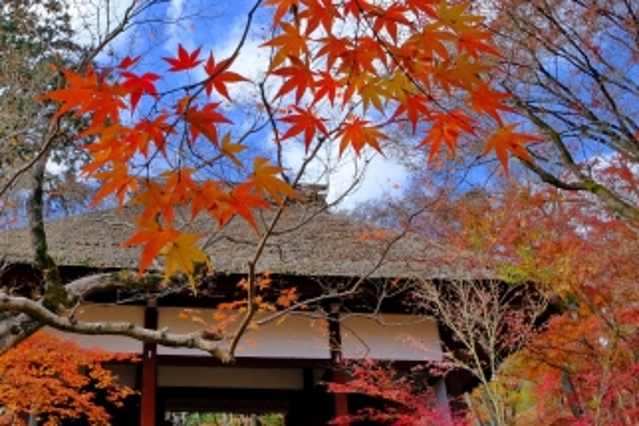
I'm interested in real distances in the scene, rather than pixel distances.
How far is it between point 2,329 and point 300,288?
18.2 feet

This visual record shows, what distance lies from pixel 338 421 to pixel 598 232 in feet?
14.4

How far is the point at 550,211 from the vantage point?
38.1ft

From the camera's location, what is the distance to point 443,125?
2313 millimetres

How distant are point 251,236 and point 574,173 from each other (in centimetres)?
484

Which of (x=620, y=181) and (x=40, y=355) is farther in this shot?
(x=620, y=181)

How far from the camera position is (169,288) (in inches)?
292

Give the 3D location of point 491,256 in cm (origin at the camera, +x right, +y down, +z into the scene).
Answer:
(212, 52, 1053)

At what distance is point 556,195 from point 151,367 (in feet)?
18.9

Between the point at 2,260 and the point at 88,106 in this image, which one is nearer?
the point at 88,106

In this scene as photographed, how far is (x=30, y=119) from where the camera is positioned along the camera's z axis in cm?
727

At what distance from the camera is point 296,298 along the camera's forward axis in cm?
1011

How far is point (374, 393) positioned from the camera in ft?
31.5

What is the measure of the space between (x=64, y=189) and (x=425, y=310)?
5.38 m

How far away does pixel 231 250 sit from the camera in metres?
10.5

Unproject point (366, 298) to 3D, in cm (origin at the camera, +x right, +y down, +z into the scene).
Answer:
(57, 108, 1062)

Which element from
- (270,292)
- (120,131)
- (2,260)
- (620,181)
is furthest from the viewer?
(620,181)

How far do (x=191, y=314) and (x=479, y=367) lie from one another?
3369 millimetres

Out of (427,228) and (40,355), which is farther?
(427,228)

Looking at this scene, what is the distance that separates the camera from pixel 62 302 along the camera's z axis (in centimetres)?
517

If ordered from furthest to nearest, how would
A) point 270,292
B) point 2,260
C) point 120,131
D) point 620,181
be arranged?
point 620,181 > point 270,292 > point 2,260 > point 120,131

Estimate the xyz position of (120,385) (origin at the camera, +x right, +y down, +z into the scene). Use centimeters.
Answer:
(-256, 220, 1017)

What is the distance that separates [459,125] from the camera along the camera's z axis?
2285 millimetres
